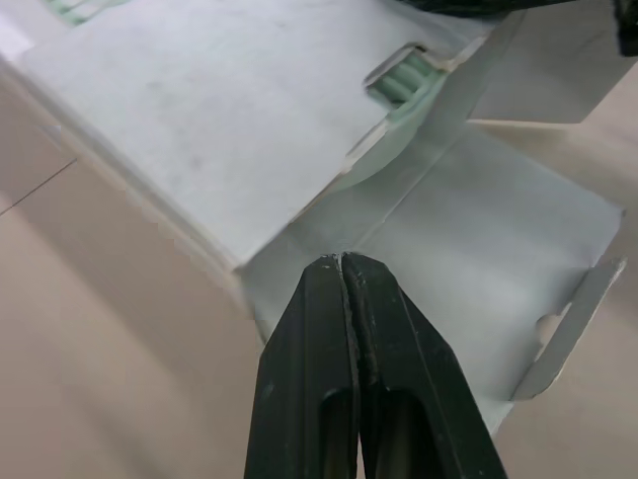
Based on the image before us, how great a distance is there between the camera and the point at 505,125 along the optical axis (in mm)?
217

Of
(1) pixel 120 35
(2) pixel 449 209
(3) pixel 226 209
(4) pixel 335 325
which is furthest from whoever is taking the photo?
(2) pixel 449 209

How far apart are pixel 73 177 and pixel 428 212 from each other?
0.18m

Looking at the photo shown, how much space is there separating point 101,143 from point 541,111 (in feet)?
0.68

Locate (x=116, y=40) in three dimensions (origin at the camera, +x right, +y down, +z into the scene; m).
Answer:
(-0.058, -0.057, 0.116)

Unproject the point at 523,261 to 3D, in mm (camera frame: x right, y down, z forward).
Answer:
(93, 10, 184)

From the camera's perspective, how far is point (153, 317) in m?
0.17

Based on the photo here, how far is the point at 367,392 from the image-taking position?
6.1 centimetres

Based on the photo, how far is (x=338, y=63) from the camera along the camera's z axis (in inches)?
4.62

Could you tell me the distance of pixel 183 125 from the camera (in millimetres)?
104

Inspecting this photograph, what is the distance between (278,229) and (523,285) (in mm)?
133

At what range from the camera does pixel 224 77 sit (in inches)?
4.45

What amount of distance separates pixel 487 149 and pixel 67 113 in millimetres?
186

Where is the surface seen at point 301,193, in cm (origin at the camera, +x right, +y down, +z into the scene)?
(-0.4, -1.1, 9.9)

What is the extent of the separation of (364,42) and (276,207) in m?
0.06

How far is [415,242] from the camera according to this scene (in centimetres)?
18.8

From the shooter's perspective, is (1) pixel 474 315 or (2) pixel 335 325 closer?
(2) pixel 335 325

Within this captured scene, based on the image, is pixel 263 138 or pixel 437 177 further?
pixel 437 177

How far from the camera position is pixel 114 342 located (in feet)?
0.55

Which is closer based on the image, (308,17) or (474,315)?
(308,17)

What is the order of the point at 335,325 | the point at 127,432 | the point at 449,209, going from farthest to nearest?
the point at 449,209
the point at 127,432
the point at 335,325

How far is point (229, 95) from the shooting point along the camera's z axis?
11.0cm

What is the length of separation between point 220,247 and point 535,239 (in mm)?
157
